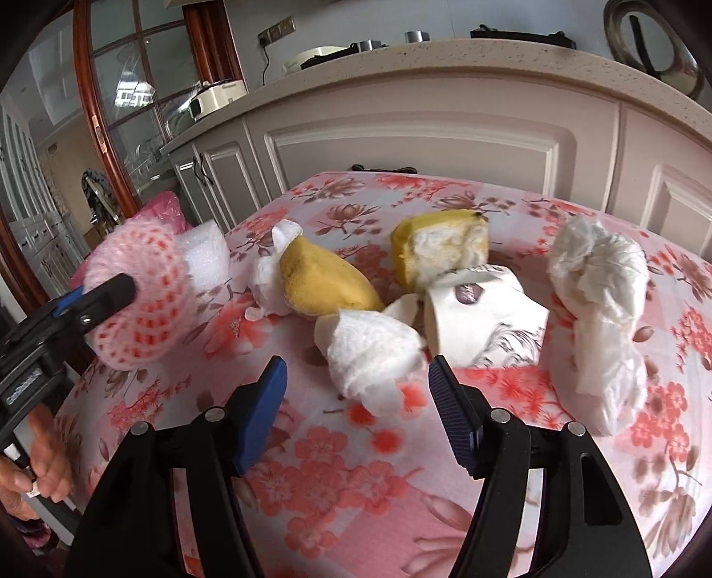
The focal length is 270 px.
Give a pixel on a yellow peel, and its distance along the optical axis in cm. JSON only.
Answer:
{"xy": [325, 280], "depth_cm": 13.9}

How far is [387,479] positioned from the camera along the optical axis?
111 mm

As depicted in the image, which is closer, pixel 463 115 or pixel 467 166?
pixel 463 115

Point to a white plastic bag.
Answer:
(599,311)

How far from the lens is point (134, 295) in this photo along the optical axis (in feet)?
0.376

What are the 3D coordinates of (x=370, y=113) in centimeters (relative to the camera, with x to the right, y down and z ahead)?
(2.0, -29.2, 37.5)

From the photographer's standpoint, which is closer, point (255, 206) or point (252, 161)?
point (252, 161)

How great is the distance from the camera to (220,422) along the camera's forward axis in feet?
0.229

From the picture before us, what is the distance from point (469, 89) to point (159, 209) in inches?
21.48

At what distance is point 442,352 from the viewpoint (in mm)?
120

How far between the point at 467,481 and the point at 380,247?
0.205 m

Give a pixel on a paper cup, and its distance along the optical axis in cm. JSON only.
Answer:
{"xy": [483, 323], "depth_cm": 11.6}

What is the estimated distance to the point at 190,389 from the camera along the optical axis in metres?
0.172

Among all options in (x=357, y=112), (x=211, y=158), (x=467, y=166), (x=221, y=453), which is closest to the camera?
(x=221, y=453)

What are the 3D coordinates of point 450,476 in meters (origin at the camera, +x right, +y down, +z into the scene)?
(0.044, 0.088, 0.106)

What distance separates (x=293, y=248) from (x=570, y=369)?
0.184 metres

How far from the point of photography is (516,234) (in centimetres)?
23.1

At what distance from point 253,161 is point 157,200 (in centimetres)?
31.8

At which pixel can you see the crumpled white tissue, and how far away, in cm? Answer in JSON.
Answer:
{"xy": [372, 351], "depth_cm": 11.9}

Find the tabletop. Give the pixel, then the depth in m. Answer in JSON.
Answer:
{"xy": [338, 449], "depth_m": 0.128}

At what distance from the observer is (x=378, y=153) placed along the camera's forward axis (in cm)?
42.7

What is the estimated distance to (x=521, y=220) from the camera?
0.810 ft
